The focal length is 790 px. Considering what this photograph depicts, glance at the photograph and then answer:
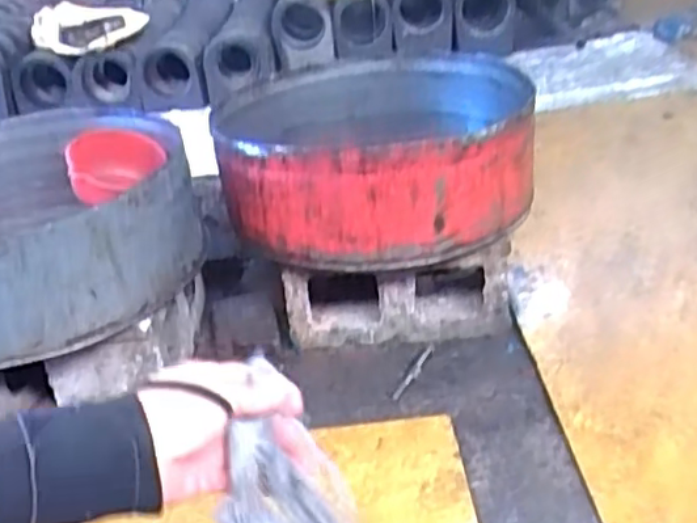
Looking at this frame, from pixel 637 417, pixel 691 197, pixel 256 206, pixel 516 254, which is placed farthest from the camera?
pixel 691 197

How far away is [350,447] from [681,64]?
1.936 m

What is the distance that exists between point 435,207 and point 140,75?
1.869 metres

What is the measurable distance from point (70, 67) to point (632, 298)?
6.841ft

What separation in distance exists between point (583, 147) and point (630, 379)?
96.7cm

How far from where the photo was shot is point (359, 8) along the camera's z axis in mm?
2809

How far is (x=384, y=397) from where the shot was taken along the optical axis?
1238mm

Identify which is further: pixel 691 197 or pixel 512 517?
pixel 691 197

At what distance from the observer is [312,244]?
1241mm

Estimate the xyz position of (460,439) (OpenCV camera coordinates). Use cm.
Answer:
(16.1, 25.5, 113.7)

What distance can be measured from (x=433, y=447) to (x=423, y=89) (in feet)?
2.464

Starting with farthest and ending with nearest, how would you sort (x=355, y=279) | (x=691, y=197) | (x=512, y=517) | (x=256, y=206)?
(x=691, y=197) > (x=355, y=279) > (x=256, y=206) > (x=512, y=517)

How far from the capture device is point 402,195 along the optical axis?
1.168 m

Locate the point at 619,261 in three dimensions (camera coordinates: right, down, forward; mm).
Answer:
(506, 0, 1484)

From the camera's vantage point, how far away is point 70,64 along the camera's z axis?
2.695 m

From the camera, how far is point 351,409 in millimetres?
1238

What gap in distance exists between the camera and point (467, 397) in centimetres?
122.3

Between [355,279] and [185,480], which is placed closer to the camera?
[185,480]

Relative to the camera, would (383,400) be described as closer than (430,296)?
Yes

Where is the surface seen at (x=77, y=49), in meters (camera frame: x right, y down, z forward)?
(-0.924, -0.725, 2.702)

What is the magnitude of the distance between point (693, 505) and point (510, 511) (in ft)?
0.736

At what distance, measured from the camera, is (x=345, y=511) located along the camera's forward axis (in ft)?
1.477

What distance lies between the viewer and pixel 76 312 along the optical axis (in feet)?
3.728
